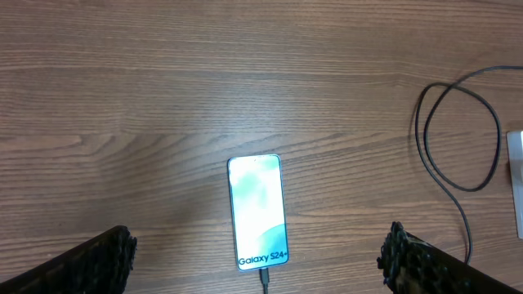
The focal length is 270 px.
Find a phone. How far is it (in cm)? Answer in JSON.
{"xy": [255, 171], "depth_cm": 37.8}
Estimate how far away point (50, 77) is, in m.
0.33
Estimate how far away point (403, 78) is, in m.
0.46
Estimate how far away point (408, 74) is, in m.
0.46
